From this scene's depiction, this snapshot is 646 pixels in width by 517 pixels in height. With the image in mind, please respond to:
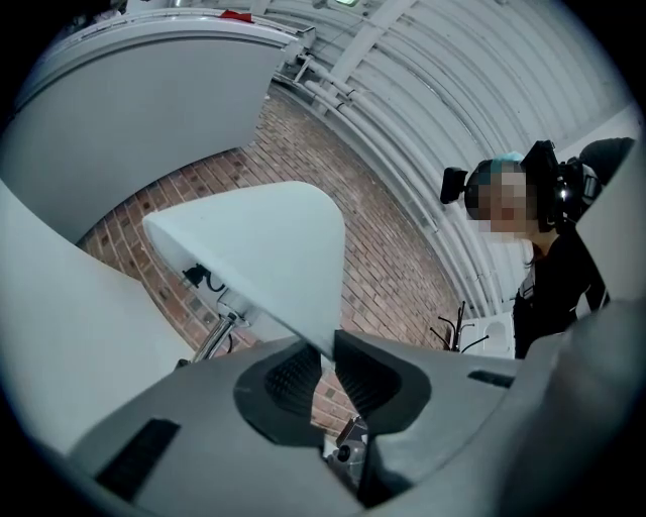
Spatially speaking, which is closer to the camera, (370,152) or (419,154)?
(419,154)

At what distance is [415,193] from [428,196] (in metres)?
0.127

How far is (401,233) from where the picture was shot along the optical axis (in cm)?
120.7

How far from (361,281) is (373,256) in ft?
0.668

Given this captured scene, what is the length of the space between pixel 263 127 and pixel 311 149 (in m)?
0.385

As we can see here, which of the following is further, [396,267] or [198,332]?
[396,267]

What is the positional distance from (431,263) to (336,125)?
1732mm

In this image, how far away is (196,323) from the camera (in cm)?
39.9

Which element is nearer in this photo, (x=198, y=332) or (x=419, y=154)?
(x=198, y=332)

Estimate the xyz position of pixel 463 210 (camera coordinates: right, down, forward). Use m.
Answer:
(1.439, -0.480, 1.214)

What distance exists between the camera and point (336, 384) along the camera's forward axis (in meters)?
0.553

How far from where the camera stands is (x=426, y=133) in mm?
1116

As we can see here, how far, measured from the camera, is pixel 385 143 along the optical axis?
1.117m

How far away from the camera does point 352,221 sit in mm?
935

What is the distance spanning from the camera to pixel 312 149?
1.005 m

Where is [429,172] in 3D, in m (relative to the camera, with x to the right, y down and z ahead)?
(0.907, -0.734, 1.064)

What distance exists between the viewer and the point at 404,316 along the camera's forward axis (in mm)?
898
